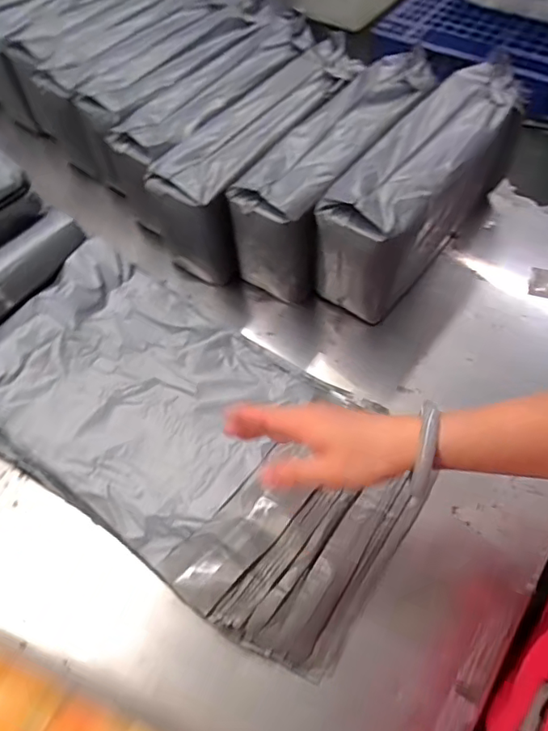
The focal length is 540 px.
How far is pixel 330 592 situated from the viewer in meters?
0.461

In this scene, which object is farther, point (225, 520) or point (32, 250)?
point (32, 250)

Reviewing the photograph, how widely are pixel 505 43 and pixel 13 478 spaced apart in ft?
8.697

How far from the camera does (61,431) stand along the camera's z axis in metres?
0.546

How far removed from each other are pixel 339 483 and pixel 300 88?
0.501 meters

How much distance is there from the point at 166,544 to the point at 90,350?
0.240 meters

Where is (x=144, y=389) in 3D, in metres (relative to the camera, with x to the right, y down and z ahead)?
(-0.136, 0.025, 0.565)

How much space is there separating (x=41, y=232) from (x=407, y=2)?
2.385 meters

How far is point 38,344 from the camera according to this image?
590mm

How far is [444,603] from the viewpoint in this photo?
0.484m

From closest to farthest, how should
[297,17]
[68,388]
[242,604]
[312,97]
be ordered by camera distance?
[242,604] < [68,388] < [312,97] < [297,17]

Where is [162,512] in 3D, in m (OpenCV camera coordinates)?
(-0.102, 0.134, 0.491)

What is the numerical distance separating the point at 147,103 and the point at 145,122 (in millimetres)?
49

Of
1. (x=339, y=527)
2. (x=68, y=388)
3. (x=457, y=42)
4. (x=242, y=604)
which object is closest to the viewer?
(x=242, y=604)

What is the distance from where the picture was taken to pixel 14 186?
625 millimetres

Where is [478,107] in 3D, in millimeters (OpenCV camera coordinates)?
(235, -296, 619)

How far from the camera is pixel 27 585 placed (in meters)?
0.490

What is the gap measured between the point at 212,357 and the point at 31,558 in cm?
25.9

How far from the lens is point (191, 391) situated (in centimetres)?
56.2

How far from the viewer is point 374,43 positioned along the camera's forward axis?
7.237 ft

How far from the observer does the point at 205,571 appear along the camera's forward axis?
0.449 metres

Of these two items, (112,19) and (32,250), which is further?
(112,19)

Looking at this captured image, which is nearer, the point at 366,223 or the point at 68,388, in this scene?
the point at 366,223
